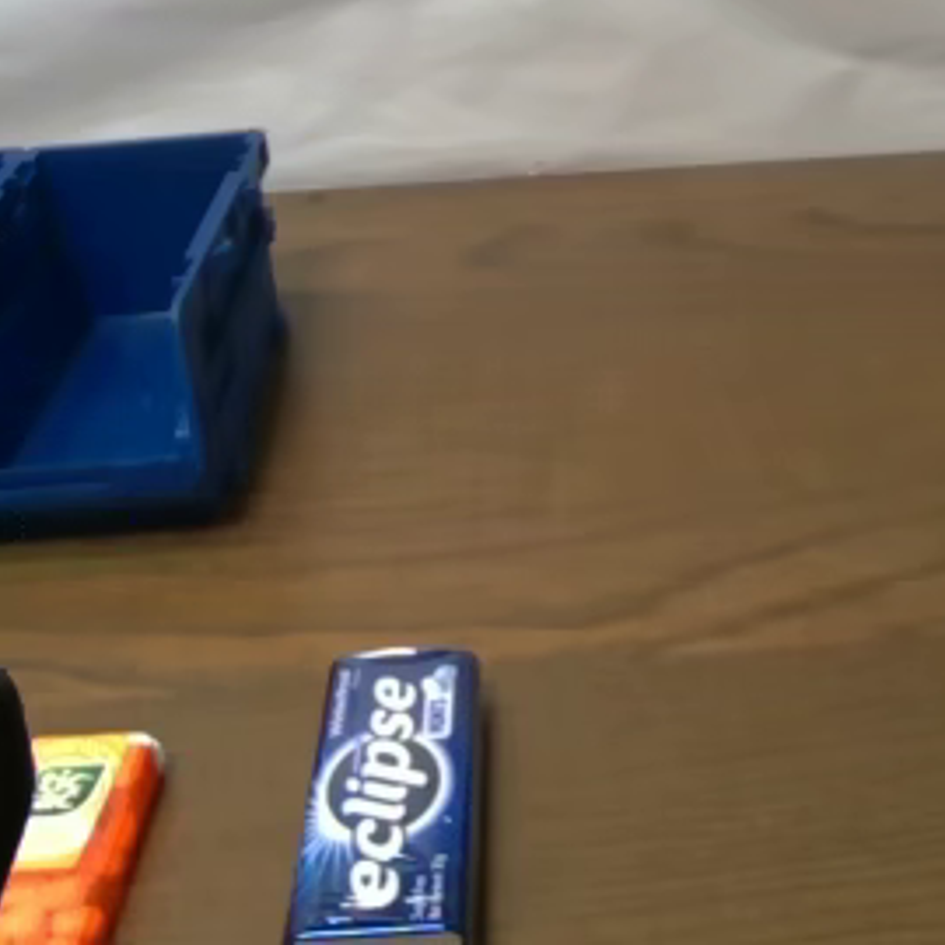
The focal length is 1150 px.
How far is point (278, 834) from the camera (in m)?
0.28
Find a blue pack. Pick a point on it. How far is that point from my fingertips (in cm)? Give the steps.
Where the fingertips would meet: pixel (581, 678), depth ≈ 9.9 cm
Blue pack: pixel (393, 806), depth ≈ 25.8 cm
Ahead = object depth − fingertip depth = 25.8 − 9.9 = 15.9 cm
Right of the fingertips ≈ -4.2 cm
Down from the fingertips ≈ 7.8 cm
Distance = √(ahead² + right² + down²) = √(15.9² + (-4.2)² + 7.8²) = 18.2 cm
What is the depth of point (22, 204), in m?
0.45
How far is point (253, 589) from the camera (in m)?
0.36
